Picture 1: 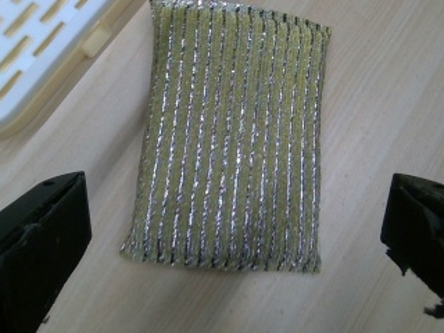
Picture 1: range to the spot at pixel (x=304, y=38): 6.6in
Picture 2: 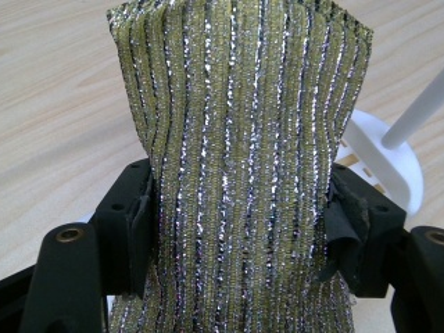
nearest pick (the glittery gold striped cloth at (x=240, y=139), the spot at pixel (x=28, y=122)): The glittery gold striped cloth at (x=240, y=139)
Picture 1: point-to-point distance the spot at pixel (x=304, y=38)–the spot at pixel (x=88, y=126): 5.0in
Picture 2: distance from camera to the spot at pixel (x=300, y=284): 3.2in
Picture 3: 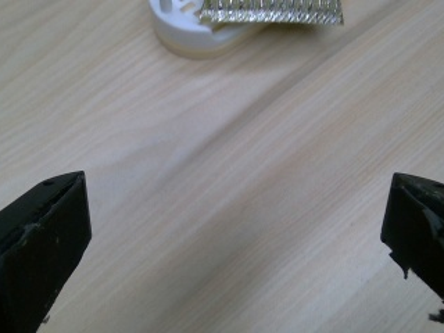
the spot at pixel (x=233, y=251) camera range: 6.7in
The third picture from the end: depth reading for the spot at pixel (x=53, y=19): 5.8in
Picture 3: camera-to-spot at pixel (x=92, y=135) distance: 7.3in
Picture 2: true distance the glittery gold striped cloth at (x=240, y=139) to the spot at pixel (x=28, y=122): 6.1in
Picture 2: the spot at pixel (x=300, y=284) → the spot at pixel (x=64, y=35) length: 8.4in
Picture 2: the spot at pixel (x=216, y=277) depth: 3.1in
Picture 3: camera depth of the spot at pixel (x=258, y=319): 6.3in
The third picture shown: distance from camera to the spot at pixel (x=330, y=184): 7.3in
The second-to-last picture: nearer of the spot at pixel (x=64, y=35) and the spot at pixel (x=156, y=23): The spot at pixel (x=156, y=23)
